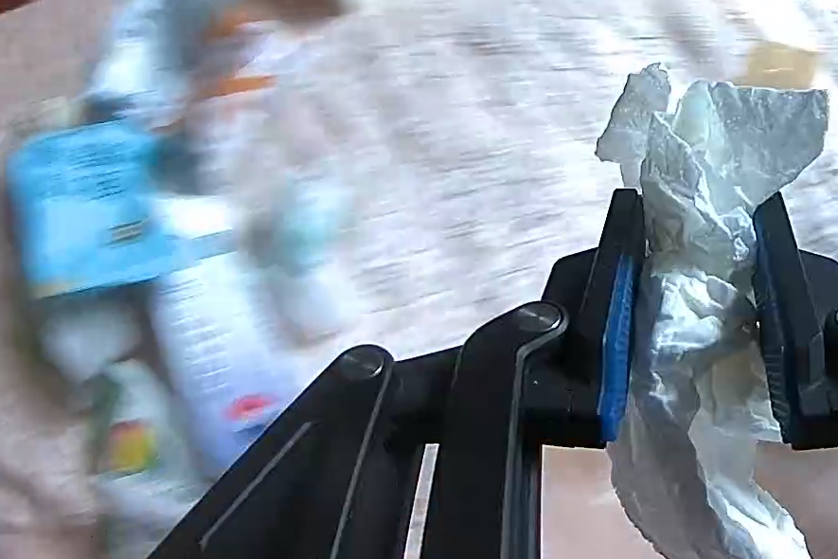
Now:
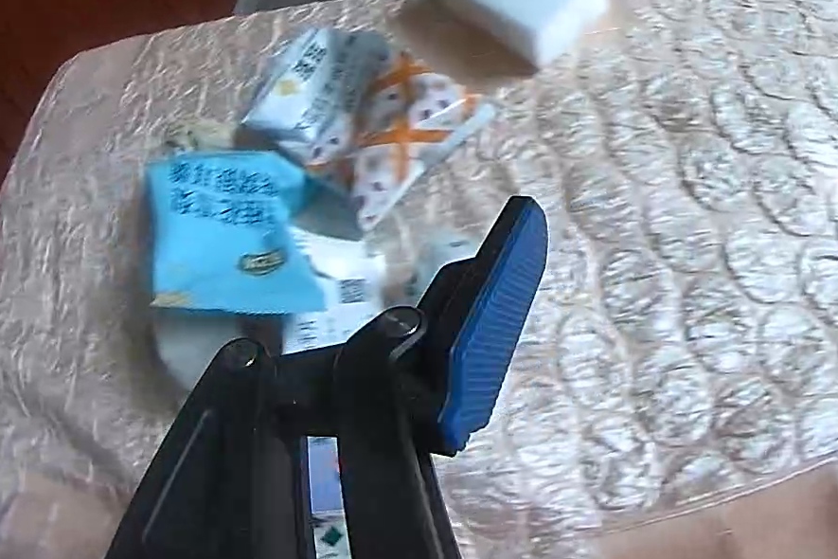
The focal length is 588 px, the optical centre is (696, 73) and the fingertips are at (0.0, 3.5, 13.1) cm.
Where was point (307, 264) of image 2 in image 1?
[170, 226]
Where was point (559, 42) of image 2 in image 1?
out of view
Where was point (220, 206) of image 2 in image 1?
[81, 184]
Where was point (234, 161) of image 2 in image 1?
[84, 137]
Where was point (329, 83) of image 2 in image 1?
[164, 45]
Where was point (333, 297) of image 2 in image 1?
[198, 254]
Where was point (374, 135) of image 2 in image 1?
[208, 89]
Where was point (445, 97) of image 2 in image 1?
[269, 43]
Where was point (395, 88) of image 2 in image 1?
[223, 41]
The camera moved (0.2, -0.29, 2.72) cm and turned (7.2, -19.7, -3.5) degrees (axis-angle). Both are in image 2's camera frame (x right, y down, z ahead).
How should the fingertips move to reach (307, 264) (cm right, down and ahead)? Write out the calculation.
Match in image 1: (170, 226)
Lens distortion: too large to triangulate
Depth ≈ 18.6 cm
Right of the camera ≈ -15.4 cm
Down from the camera ≈ 7.6 cm
From the fingertips = (right, down, depth) - fingertips = (-15.4, 7.6, 18.6) - (0.0, 3.5, 13.1) = (-15.4, 4.1, 5.5) cm
If I closed now, would that point be between the fingertips? no
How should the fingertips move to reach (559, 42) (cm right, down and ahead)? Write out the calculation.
Match in image 1: out of view, so can't triangulate
Depth ≈ 30.7 cm
Right of the camera ≈ -7.3 cm
Down from the camera ≈ -1.7 cm
From the fingertips = (right, down, depth) - fingertips = (-7.3, -1.7, 30.7) - (0.0, 3.5, 13.1) = (-7.3, -5.2, 17.6) cm
If I closed now, would that point be between the fingertips? no
